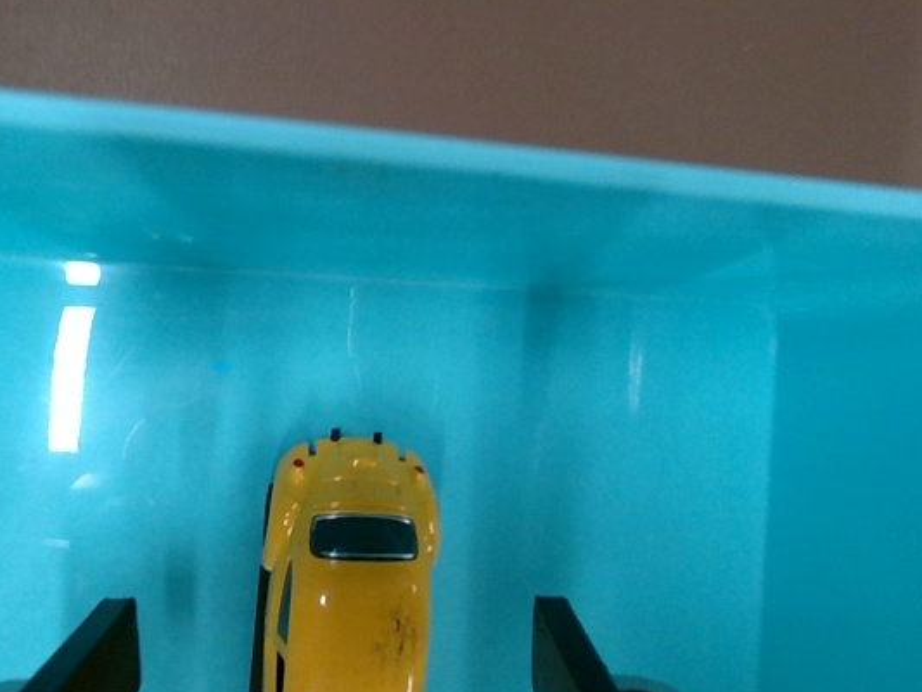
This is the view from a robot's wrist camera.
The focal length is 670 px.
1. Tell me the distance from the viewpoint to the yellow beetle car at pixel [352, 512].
Around 16.0 centimetres.
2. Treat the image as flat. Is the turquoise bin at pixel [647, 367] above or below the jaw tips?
The turquoise bin at pixel [647, 367] appears above the jaw tips in the image.
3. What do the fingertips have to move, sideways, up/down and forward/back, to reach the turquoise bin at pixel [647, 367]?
9.3 centimetres right, 5.5 centimetres up and 4.7 centimetres forward in the hand's frame.
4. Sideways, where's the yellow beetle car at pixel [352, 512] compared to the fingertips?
0.4 centimetres right.
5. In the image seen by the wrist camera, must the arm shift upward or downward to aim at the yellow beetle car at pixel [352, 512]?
Move the hand up.
